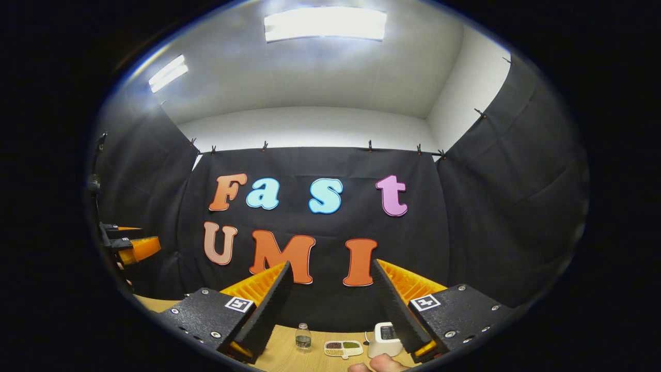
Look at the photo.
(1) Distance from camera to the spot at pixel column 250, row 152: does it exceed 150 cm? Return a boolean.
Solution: false
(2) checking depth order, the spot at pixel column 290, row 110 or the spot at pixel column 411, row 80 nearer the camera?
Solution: The spot at pixel column 411, row 80.
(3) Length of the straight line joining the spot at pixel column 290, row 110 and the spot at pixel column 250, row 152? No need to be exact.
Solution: Roughly 194 cm.
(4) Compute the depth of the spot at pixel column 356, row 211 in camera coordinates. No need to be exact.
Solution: The spot at pixel column 356, row 211 sits about 85 cm away.
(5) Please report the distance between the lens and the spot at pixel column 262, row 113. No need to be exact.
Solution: Its depth is about 243 cm.
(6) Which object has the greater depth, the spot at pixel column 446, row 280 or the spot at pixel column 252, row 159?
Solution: The spot at pixel column 252, row 159 is further away.
